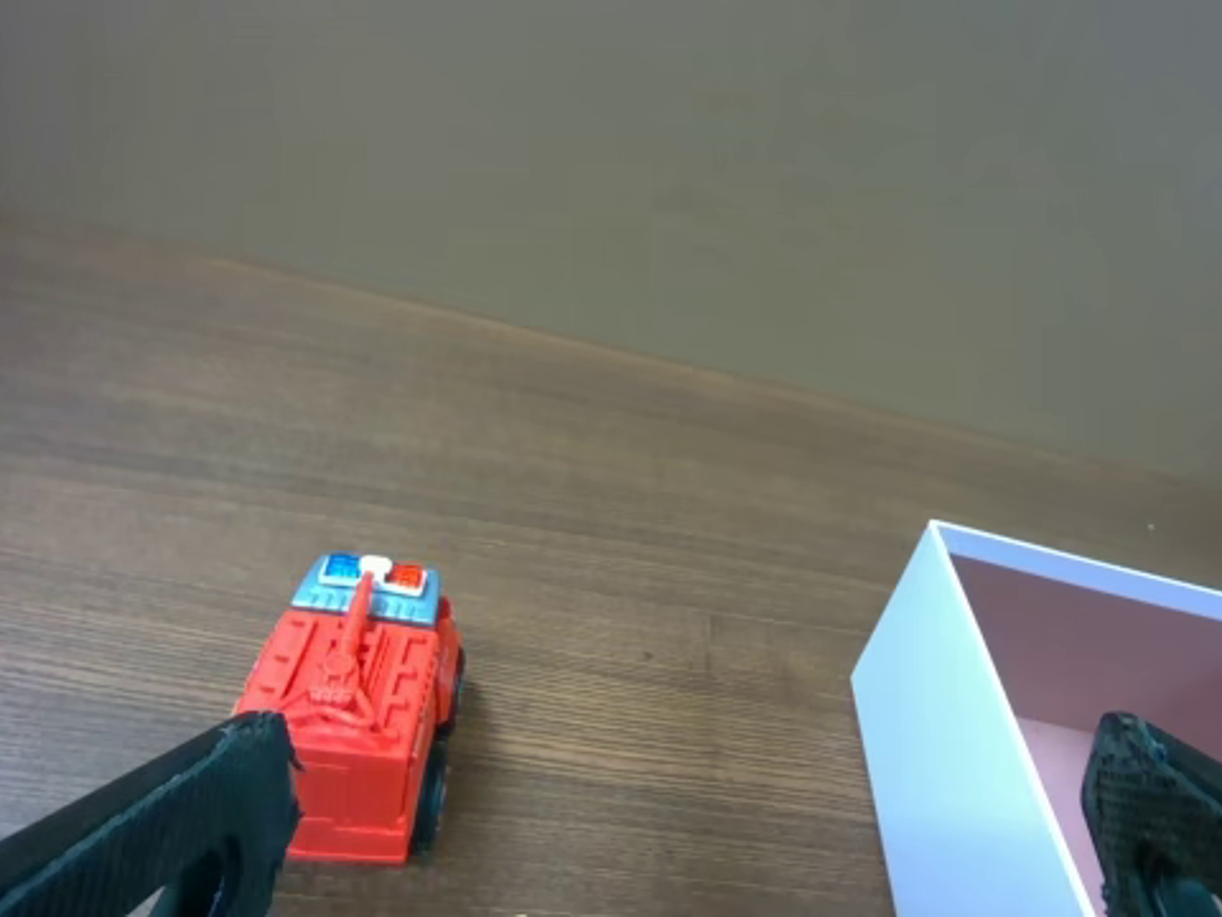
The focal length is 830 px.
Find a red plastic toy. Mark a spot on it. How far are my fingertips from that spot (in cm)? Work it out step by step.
Where the fingertips would meet: at (685, 754), depth ≈ 9.5 cm
Red plastic toy: at (362, 663), depth ≈ 22.3 cm
Ahead = object depth − fingertip depth = 22.3 − 9.5 = 12.8 cm
Right of the fingertips ≈ -8.9 cm
Down from the fingertips ≈ 2.1 cm
Distance = √(ahead² + right² + down²) = √(12.8² + (-8.9)² + 2.1²) = 15.7 cm
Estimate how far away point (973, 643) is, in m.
0.274
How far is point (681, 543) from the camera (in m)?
0.431
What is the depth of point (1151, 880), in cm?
8.3
